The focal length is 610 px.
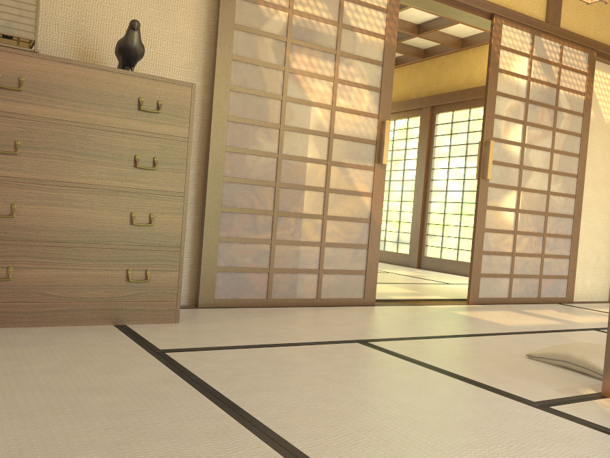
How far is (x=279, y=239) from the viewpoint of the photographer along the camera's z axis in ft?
12.6

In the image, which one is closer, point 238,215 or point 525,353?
point 525,353

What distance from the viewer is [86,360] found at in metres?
2.18

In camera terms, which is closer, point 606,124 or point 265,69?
point 265,69

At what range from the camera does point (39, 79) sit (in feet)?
8.66

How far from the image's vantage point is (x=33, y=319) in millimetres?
2674

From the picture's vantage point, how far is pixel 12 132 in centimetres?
259

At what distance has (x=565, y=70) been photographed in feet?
17.0

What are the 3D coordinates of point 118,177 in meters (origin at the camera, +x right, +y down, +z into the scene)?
(-0.87, -0.24, 2.83)

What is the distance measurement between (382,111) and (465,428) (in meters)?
2.82

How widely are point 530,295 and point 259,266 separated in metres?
2.60

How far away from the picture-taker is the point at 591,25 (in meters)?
5.50

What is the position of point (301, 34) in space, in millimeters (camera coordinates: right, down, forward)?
(-21, -1227, 3848)

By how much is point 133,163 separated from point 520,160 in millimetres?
3339

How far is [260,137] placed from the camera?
3.74 meters

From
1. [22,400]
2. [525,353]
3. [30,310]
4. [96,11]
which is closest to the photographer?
[22,400]

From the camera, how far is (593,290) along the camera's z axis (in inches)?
227

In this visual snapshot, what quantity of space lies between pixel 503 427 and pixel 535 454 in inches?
8.1

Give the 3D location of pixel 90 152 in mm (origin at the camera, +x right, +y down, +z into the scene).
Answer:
(-972, -345, 2761)

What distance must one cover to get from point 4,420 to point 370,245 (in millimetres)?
2960

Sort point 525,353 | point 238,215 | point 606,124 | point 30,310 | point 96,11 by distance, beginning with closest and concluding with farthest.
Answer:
1. point 30,310
2. point 525,353
3. point 96,11
4. point 238,215
5. point 606,124

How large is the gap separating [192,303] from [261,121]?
1191 mm
